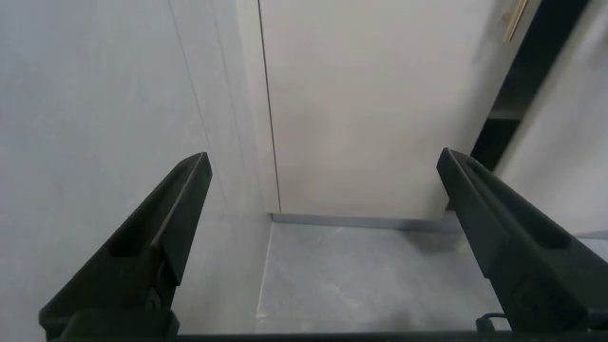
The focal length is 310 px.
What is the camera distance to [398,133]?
60.0 cm

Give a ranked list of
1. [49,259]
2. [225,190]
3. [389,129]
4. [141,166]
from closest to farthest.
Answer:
[49,259] < [141,166] < [225,190] < [389,129]

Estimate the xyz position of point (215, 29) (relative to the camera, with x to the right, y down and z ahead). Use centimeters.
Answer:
(-10.3, -17.0, 36.3)

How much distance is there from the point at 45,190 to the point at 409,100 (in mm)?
525

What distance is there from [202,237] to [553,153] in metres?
0.689

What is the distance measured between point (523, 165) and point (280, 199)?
0.540 m

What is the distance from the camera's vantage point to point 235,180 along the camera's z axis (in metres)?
0.487

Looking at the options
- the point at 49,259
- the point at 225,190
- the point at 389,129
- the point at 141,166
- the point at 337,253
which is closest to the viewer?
the point at 49,259

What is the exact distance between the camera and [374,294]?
0.758 meters

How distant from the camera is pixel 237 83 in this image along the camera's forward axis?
0.470 meters

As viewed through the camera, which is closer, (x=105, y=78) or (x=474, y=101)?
(x=105, y=78)

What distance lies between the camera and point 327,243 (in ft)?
2.809

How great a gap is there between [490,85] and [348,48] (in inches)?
10.00

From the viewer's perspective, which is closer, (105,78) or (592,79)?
(105,78)

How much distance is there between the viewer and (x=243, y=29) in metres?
0.471

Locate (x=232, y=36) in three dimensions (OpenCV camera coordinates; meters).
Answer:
(-0.097, -0.192, 0.429)

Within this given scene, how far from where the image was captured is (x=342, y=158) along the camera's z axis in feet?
2.139

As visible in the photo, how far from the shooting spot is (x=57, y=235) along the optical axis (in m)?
0.164

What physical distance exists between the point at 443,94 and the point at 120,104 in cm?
50.3

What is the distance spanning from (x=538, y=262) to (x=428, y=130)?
1.840 ft

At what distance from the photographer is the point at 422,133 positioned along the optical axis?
23.54 inches

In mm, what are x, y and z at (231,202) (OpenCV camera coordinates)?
(-110, 43, 480)

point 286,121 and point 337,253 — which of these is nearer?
point 286,121
